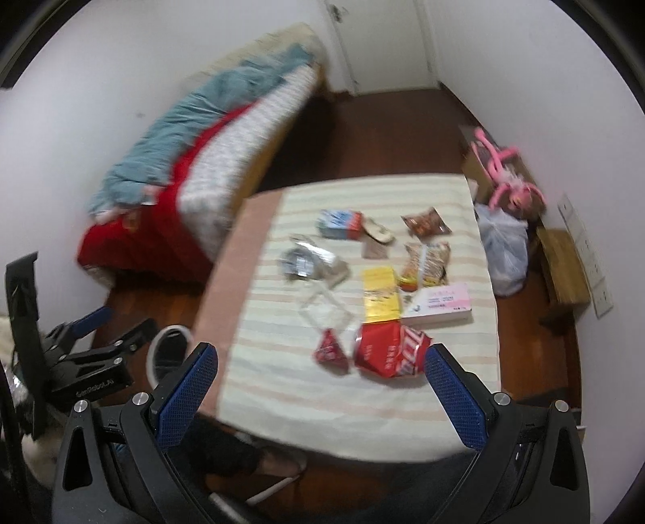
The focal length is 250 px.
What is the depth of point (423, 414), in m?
0.292
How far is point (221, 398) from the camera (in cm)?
39.2
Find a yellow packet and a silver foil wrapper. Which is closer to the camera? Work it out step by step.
Yellow packet: pixel (381, 296), depth ≈ 39.6 cm
Silver foil wrapper: pixel (302, 262), depth ≈ 46.3 cm
Compare the depths: 39.6 < 46.3
Closer: yellow packet
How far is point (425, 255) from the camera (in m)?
0.388
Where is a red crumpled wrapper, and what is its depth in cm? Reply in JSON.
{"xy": [389, 355], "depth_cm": 31.1}
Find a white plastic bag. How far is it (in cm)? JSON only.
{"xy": [506, 250], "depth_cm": 69.6}
